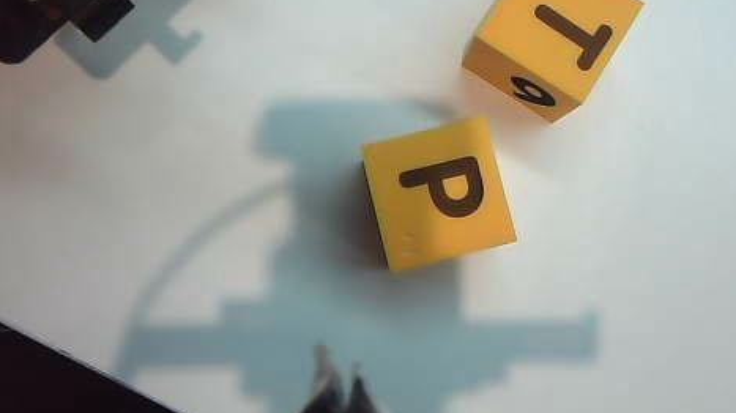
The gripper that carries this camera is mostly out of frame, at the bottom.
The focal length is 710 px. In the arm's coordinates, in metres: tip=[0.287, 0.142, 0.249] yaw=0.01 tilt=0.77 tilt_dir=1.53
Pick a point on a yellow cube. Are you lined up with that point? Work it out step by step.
Yellow cube: pixel (435, 182)
Going straight down, the gripper lands at: (368, 311)
Error right in the picture: about 0.025 m
Error up in the picture: about 0.051 m
Picture right, in the arm's axes = (cos(yaw), sin(yaw)) = (cos(0.01), sin(0.01)) = (1.000, 0.010)
Picture up, in the arm's axes = (-sin(yaw), cos(yaw)) = (-0.010, 1.000)
Move = error right * picture right + error up * picture up = 0.025 * (1.000, 0.010) + 0.051 * (-0.010, 1.000) = (0.024, 0.051) m
Target = tip + move = (0.287, 0.142) + (0.024, 0.051) = (0.311, 0.193) m
Length of the move = sqrt(0.024^2 + 0.051^2) = 0.056 m
Lined up (within 0.02 m)? 0.056 >= 0.02, so no
